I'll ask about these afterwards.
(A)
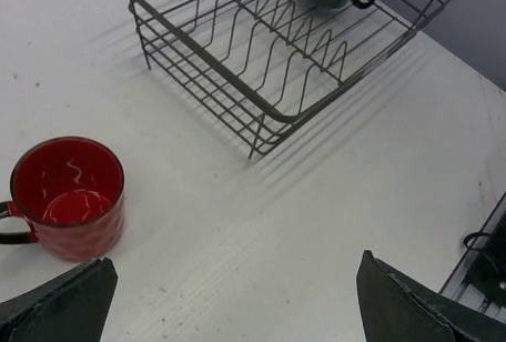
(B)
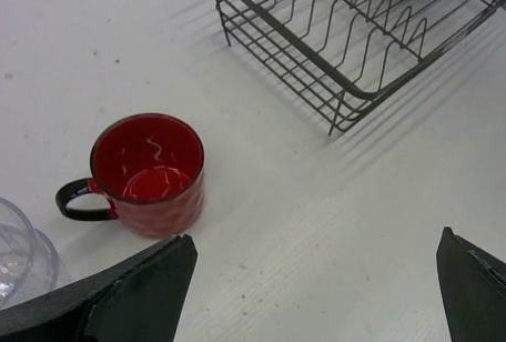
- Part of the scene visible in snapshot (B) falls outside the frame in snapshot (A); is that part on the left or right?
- Left.
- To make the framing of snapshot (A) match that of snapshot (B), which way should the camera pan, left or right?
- Left.
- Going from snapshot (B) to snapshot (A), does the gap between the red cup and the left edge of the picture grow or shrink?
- Shrink.
